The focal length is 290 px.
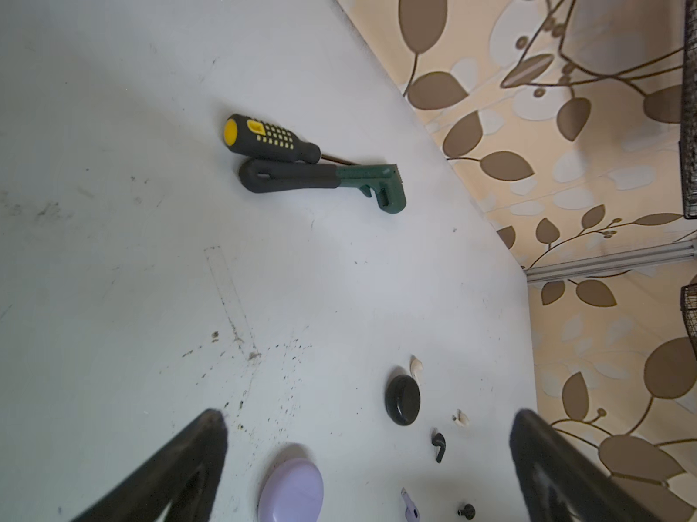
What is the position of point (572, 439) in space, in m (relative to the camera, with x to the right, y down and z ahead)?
(0.545, 0.405, 0.667)

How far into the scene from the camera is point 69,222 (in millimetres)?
174

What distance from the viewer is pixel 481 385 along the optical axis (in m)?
0.496

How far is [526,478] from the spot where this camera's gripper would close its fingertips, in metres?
0.048

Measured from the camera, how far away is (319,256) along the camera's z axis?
0.294 metres

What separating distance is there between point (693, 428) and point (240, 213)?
3.020 ft

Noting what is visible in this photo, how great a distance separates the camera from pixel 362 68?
1.379 ft

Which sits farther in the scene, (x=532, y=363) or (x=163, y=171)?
(x=532, y=363)

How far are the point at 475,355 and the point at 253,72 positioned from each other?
19.68 inches

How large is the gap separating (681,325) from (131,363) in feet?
3.274

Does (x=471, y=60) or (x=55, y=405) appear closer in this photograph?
(x=55, y=405)

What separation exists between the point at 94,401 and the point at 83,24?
0.214 meters

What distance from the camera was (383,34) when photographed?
45.3 cm

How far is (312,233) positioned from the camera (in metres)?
0.293

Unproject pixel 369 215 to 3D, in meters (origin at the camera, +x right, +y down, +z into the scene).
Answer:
(0.028, -0.052, 0.363)

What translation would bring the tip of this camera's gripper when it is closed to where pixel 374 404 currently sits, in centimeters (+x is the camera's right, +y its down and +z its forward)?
(2.2, 9.1, 21.4)

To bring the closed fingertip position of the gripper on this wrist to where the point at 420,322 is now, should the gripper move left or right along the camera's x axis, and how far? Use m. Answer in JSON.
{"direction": "right", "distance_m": 0.095}

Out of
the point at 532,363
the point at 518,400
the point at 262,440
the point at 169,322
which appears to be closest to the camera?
the point at 169,322

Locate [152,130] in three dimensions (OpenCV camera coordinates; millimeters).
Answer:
(-133, -84, 211)

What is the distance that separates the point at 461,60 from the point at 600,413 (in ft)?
2.598

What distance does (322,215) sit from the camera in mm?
308

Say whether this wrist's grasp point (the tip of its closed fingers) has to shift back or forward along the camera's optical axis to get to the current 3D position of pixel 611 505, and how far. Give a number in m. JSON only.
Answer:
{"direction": "back", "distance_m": 0.038}

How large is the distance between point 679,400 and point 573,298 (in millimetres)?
289

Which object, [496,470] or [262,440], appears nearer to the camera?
[262,440]

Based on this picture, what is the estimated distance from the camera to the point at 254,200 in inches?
10.09

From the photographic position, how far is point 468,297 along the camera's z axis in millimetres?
527

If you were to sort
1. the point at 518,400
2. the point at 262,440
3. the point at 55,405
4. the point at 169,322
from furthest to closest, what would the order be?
1. the point at 518,400
2. the point at 262,440
3. the point at 169,322
4. the point at 55,405
